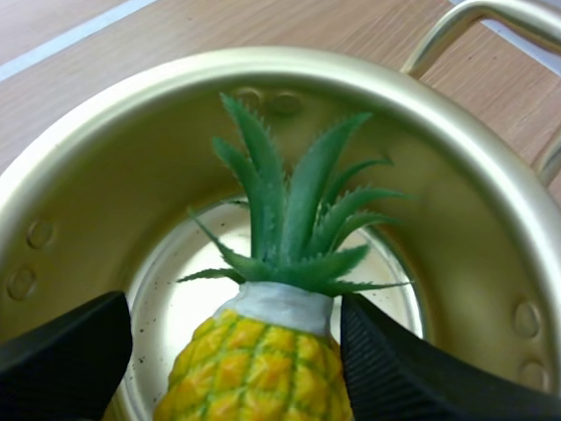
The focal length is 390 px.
Prompt: So which is further, the surface at x=378, y=332 or the surface at x=368, y=55?
(a) the surface at x=368, y=55
(b) the surface at x=378, y=332
Response: (a)

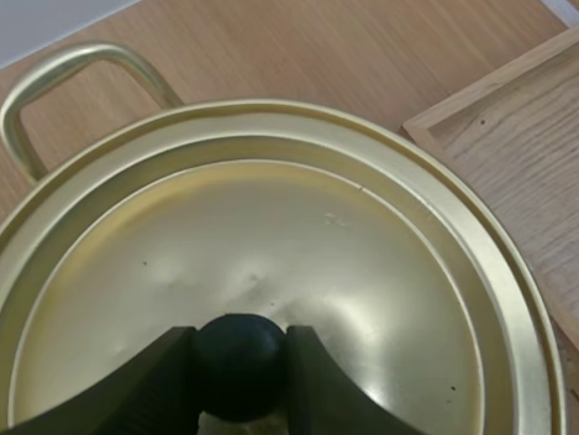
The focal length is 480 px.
Prompt: So which is further, the black knob at x=238, y=361 or the lid at x=359, y=266?
(a) the black knob
(b) the lid
Response: (b)

